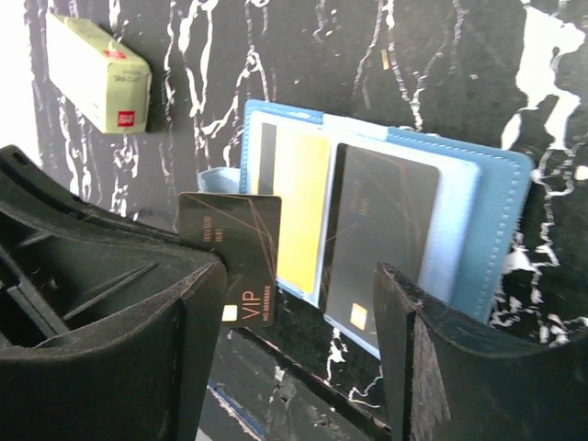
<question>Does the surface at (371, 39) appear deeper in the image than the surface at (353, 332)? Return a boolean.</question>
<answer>false</answer>
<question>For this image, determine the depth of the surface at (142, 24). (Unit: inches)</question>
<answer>11.9</answer>
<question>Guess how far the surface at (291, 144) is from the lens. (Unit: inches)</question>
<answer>8.0</answer>
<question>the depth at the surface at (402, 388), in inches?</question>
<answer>4.1</answer>
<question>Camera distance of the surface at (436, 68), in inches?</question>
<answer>6.0</answer>
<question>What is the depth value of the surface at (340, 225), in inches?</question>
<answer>7.4</answer>
